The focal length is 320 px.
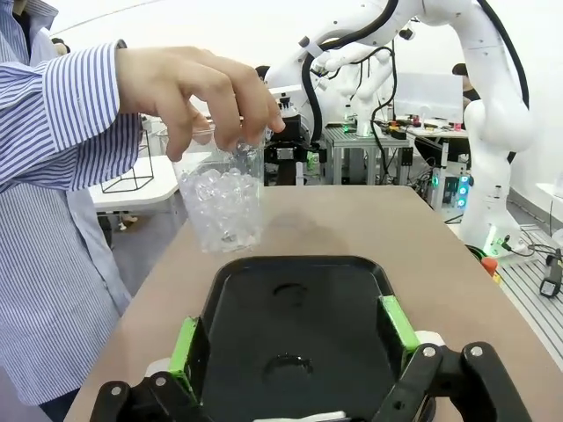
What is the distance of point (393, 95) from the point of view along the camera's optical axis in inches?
95.86

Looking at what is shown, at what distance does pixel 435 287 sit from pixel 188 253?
43.4 centimetres

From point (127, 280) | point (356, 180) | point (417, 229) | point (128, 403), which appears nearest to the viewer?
point (128, 403)

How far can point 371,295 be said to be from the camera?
45.3cm

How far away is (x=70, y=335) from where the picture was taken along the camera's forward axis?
353 millimetres

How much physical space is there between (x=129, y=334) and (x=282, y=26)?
3.828 m

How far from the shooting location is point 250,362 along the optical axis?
0.347m

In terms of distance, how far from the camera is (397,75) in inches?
91.39

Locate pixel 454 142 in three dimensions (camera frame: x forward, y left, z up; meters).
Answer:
(2.453, -1.443, 0.749)

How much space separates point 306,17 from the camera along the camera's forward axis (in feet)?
10.466

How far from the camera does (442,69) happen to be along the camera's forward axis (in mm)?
3110

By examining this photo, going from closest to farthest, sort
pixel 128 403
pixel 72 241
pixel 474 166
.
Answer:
pixel 128 403 → pixel 72 241 → pixel 474 166

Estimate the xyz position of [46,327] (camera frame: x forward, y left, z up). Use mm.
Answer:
(318, 322, -131)

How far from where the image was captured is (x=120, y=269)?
2113 mm

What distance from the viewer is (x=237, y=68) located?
0.709 ft

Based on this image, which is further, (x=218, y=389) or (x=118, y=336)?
(x=118, y=336)

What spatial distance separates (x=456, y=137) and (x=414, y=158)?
0.460 m

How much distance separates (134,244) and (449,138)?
2808 millimetres

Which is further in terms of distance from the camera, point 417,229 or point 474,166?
point 474,166

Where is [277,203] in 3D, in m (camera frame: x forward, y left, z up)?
(0.780, 0.029, 0.062)

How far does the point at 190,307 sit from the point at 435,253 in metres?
0.436

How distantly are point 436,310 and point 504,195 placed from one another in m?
0.463

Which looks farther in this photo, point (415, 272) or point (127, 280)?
point (127, 280)
